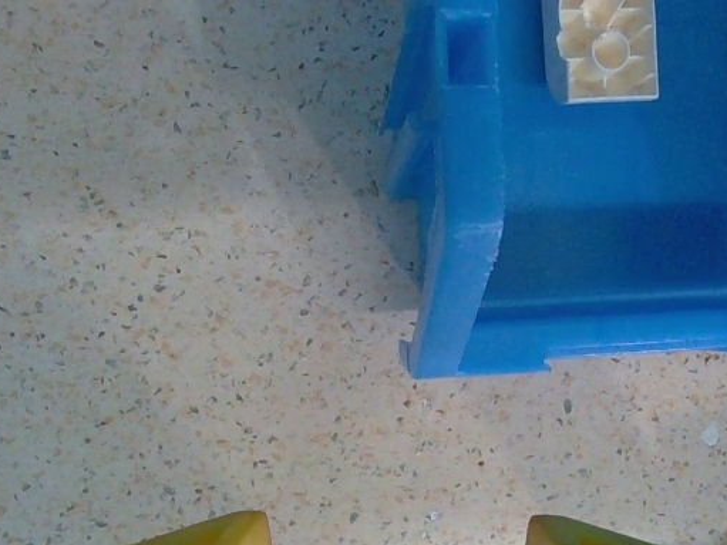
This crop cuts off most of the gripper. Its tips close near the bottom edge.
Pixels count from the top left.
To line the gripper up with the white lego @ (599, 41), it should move 67 millimeters right and 79 millimeters up.
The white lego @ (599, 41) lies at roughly 186 millimeters from the camera.
